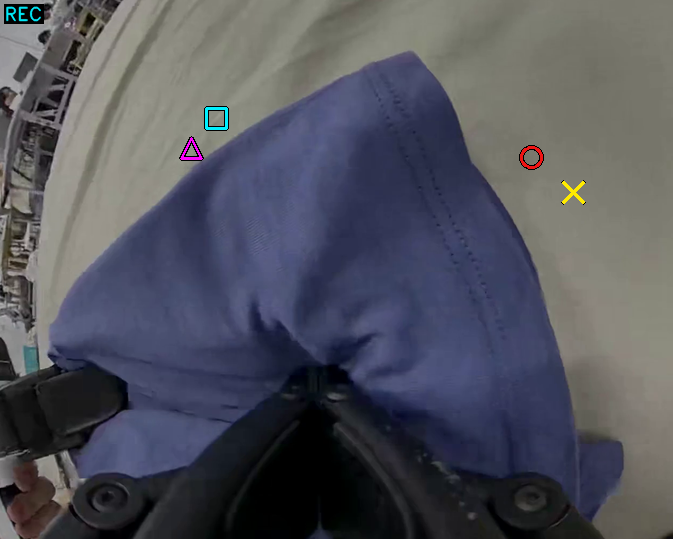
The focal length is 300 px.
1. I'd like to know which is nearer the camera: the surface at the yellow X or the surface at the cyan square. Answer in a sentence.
The surface at the yellow X is closest.
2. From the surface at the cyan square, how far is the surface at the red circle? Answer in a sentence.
They're about 0.169 metres apart.
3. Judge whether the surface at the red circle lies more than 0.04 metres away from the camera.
yes
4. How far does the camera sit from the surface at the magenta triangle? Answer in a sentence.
The surface at the magenta triangle sits about 0.175 metres away.
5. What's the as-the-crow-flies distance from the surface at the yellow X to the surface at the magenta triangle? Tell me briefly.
Somewhere around 0.206 metres.
